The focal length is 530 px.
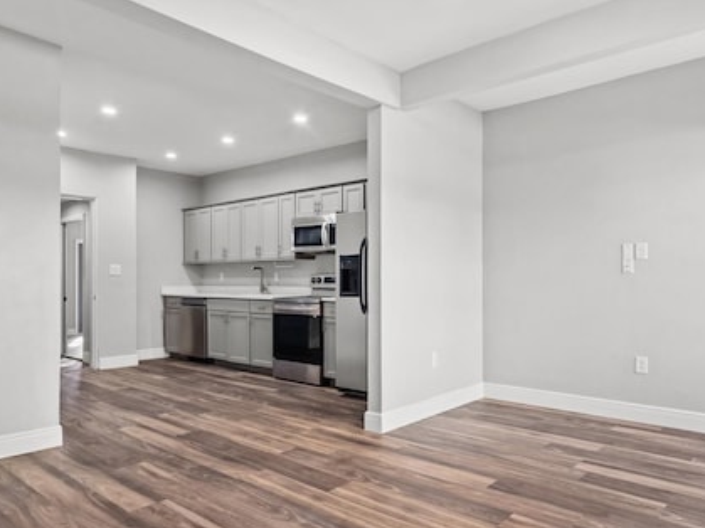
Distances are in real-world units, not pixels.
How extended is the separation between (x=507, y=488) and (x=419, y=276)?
186cm

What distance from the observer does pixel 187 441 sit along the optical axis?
361cm

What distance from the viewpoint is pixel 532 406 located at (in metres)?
4.58

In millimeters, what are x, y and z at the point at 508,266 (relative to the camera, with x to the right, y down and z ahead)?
(1442, 26, 4849)

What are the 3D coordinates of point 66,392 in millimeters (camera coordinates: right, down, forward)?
(-2748, 1243, 5159)

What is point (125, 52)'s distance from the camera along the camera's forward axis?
12.1 ft

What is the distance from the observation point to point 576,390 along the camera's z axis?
4392mm

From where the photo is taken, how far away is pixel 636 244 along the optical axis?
411 centimetres

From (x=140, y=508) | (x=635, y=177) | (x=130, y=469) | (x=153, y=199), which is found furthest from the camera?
(x=153, y=199)

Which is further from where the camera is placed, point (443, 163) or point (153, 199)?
point (153, 199)

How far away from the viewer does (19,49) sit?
11.3ft

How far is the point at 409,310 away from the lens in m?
4.15

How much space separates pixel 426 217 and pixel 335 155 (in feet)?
7.81

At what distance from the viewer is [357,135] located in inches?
230

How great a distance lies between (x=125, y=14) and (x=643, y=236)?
3.80 meters

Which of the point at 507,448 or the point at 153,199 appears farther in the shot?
the point at 153,199

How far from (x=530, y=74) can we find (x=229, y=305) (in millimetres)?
4544

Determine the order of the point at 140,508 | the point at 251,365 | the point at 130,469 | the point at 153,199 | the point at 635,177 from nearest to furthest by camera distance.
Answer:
the point at 140,508, the point at 130,469, the point at 635,177, the point at 251,365, the point at 153,199

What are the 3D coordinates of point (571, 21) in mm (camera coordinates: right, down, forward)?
(1293, -1432, 3131)

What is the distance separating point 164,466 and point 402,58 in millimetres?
3092

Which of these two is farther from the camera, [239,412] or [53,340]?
[239,412]

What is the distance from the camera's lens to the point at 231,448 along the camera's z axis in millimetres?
3470

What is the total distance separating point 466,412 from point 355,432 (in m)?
1.07
